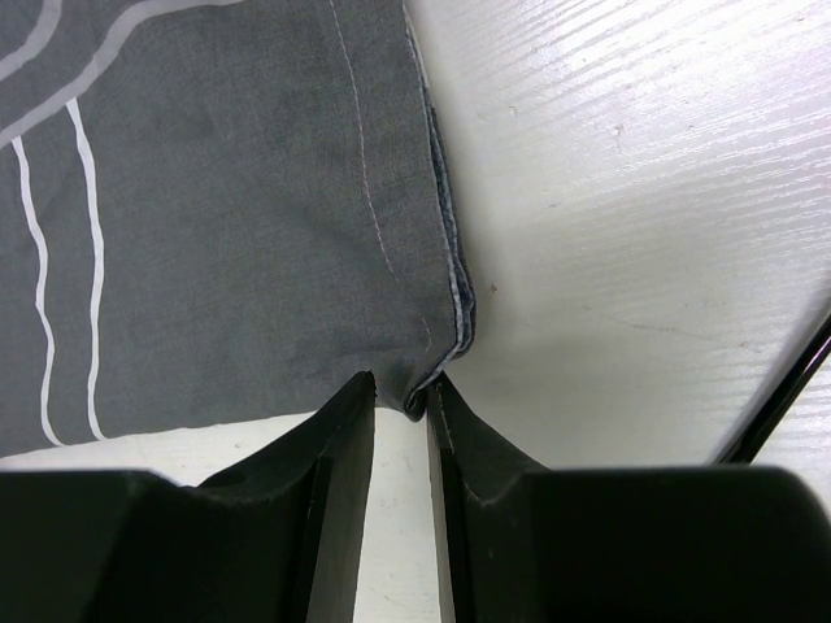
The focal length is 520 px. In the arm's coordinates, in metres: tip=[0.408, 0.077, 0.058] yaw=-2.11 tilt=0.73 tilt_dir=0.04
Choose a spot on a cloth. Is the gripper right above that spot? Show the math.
Cloth: at (234, 222)
Where the gripper would land: (433, 355)
Offset right in the picture ≈ -0.083 m
Offset up in the picture ≈ 0.041 m
Picture right, in the arm's axes = (cos(yaw), sin(yaw)) = (cos(-2.11), sin(-2.11)) = (-0.513, -0.858)
Picture up, in the arm's axes = (-sin(yaw), cos(yaw)) = (0.858, -0.513)
Move = offset right * picture right + offset up * picture up = -0.083 * (-0.513, -0.858) + 0.041 * (0.858, -0.513) = (0.078, 0.050) m
Goal = tip + move = (0.408, 0.077) + (0.078, 0.050) = (0.486, 0.127) m
Length of the move = sqrt(0.078^2 + 0.050^2) = 0.093 m
Lined up (within 0.02 m)? 0.093 >= 0.02, so no
